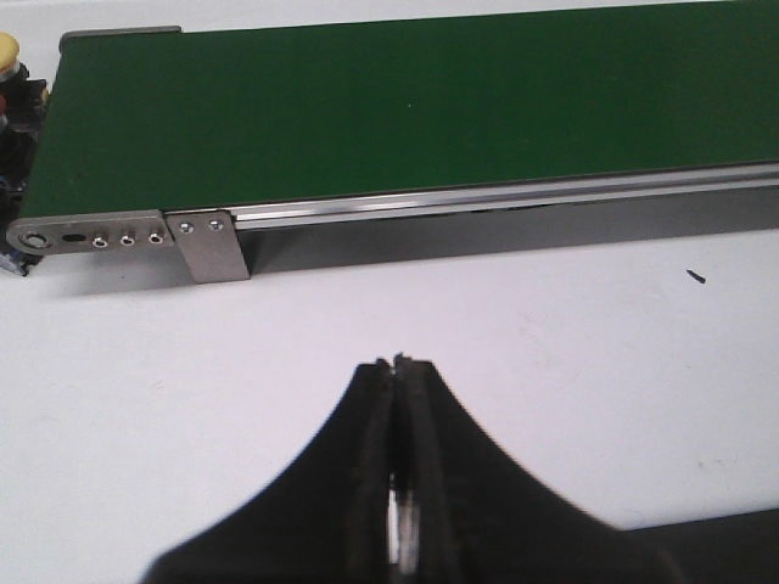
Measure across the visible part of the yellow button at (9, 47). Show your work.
Real size ≈ 2.0 cm
Endpoints: (9, 35), (9, 67)
Size in the image = 67 - 35 = 32 px
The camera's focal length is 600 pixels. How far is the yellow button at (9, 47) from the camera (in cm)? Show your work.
Depth = focal length × real size / size in the image = 600 × 2.0 / 32 = 37.5 cm
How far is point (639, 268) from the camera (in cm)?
39.0
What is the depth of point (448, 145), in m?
0.350
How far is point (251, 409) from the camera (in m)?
0.331
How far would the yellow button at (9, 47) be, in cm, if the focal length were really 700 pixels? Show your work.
Depth = focal length × real size / size in the image = 700 × 2.0 / 32 = 43.8 cm
